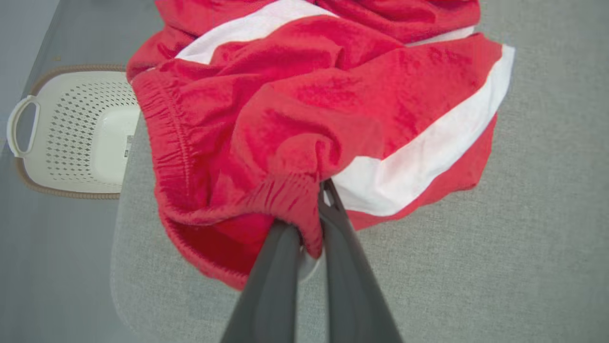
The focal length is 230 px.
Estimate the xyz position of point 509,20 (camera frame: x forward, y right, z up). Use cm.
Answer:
(22.3, 20.6, 14.4)

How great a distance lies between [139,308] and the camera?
0.200m

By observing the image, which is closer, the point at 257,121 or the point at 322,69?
the point at 257,121

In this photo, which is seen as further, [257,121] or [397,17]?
[397,17]

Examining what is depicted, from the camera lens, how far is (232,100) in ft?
0.523

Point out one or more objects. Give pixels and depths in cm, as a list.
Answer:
- garment (332, 95): 15.3 cm
- cream laundry basket (62, 138): 47.2 cm

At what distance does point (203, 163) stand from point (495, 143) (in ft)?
0.805

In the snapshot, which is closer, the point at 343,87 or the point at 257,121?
the point at 257,121

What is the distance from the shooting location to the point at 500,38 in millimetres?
218

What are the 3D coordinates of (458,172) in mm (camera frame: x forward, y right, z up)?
(185, 124, -7)

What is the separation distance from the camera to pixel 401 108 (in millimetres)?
164

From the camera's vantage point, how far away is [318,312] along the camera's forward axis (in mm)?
187

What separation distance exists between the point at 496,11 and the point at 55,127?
0.747m

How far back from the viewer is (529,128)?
206mm

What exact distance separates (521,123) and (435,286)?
0.167 m

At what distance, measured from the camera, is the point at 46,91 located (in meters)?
0.422

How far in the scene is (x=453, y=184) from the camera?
188mm

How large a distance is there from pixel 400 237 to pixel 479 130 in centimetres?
10.0
